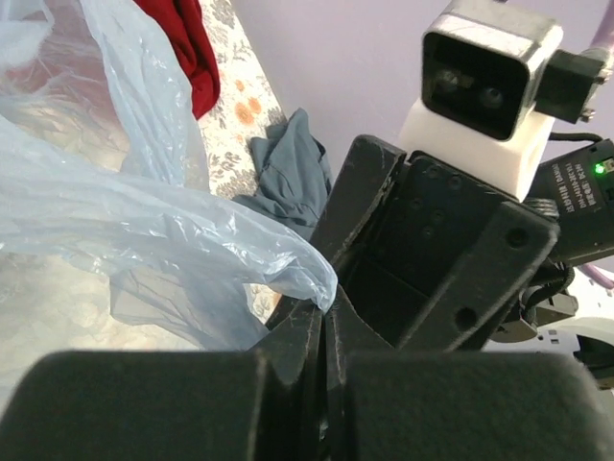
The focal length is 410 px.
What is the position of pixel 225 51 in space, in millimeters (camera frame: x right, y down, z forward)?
(-131, -291, 681)

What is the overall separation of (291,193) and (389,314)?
1.615 feet

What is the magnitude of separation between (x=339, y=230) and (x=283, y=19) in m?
0.724

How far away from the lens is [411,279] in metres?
0.174

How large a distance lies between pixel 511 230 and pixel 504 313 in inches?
1.23

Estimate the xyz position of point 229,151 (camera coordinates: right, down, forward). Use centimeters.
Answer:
(-11.1, -11.5, 60.8)

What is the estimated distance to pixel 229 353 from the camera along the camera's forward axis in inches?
1.38

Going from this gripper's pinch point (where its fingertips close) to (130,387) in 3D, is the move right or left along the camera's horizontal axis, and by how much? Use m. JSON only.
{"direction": "left", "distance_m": 0.021}

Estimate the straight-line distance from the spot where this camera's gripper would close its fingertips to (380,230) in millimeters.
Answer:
44

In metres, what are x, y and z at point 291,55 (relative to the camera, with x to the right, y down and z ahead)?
(-0.029, -0.332, 0.787)

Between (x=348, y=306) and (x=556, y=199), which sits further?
(x=556, y=199)

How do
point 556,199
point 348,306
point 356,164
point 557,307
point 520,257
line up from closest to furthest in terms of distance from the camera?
point 348,306 → point 520,257 → point 356,164 → point 556,199 → point 557,307

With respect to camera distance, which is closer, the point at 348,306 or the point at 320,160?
the point at 348,306

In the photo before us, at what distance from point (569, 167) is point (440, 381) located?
226 millimetres

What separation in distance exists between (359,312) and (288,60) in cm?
70.8

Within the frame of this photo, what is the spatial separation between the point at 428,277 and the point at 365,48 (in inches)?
25.54

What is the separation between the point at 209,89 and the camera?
57.1cm

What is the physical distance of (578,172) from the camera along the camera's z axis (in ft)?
0.685

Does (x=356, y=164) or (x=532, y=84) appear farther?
(x=356, y=164)

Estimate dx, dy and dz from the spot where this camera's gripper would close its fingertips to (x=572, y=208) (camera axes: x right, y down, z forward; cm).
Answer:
(13.3, -3.2, 6.0)

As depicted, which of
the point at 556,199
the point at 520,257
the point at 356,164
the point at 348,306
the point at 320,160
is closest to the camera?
the point at 348,306

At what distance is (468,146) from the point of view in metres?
0.165

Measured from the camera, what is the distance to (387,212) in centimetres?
17.5

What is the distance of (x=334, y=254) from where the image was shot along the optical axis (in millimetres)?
163

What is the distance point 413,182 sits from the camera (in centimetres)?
16.8

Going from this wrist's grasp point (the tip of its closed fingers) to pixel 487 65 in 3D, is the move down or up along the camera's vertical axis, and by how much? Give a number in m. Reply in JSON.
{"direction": "up", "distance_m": 0.077}

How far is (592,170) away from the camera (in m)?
0.205
